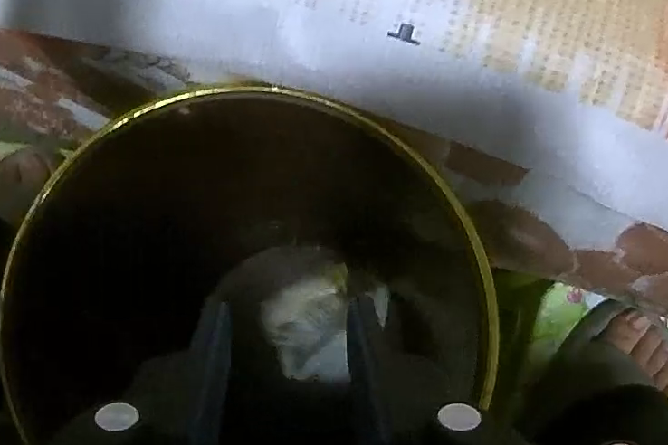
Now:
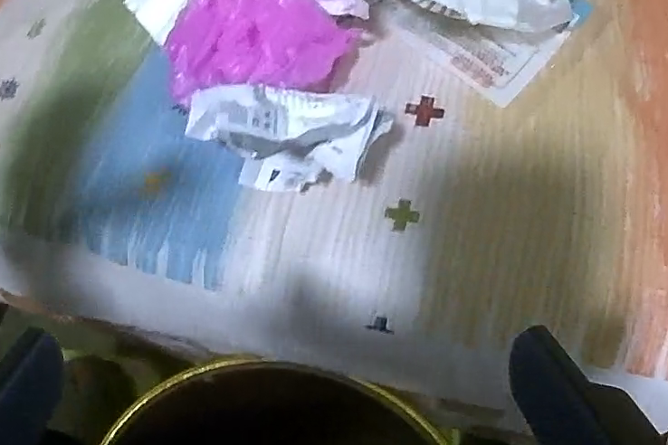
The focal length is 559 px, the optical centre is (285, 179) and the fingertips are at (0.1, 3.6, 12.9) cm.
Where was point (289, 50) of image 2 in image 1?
out of view
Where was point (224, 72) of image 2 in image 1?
out of view
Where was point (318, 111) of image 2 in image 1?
out of view
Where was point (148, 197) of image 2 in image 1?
out of view
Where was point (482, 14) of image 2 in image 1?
out of view
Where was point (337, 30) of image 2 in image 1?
out of view
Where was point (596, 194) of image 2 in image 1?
out of view
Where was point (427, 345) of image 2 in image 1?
[455, 66]
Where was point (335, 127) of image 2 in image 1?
out of view
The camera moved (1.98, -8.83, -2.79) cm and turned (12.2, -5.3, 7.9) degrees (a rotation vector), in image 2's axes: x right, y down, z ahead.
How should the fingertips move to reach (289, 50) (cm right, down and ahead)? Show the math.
Same point in image 1: out of view, so can't triangulate
Depth: about 26.3 cm
Right of the camera = (x - centre x) * depth / focal length = (289 - 285) * 26.3 / 559 = 0.2 cm
Down from the camera = (y - centre y) * depth / focal length = (50 - 179) * 26.3 / 559 = -6.1 cm
From the fingertips = (right, down, depth) - fingertips = (0.2, -6.1, 26.3) - (0.1, 3.6, 12.9) = (0.1, -9.7, 13.4) cm
Between the fingers? no
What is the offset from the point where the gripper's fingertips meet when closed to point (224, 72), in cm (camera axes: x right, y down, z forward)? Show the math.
Same point in image 1: out of view, so can't triangulate
Depth: about 27.5 cm
Right of the camera: about -3.1 cm
Down from the camera: about -5.4 cm
From the fingertips = (right, down, depth) - fingertips = (-3.1, -5.4, 27.5) - (0.1, 3.6, 12.9) = (-3.2, -9.0, 14.6) cm
Between the fingers? no
